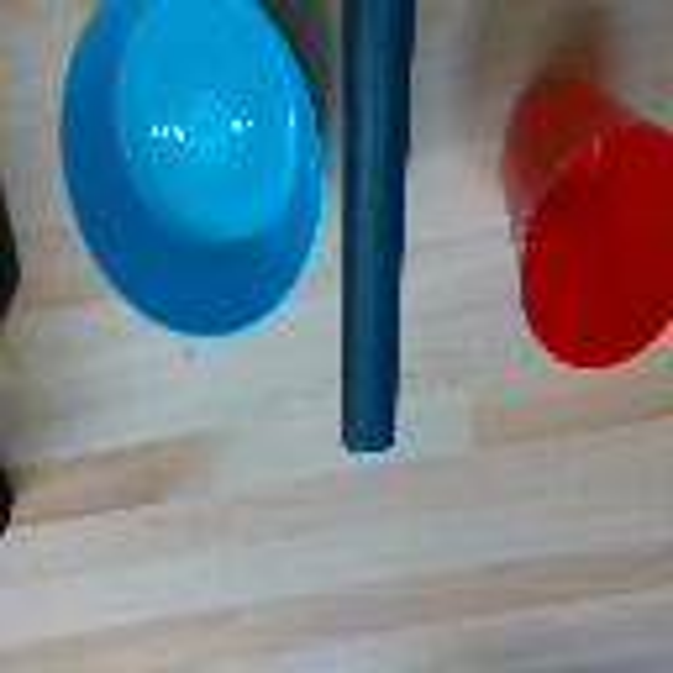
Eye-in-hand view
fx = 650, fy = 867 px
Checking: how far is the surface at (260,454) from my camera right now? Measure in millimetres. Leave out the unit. 428
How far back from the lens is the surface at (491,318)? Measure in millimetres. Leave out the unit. 404
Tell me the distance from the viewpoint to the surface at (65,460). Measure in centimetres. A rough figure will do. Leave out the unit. 43
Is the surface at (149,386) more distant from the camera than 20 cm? Yes.
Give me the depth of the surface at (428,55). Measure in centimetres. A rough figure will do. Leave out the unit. 36
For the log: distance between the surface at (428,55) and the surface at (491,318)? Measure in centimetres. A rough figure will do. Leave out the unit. 12
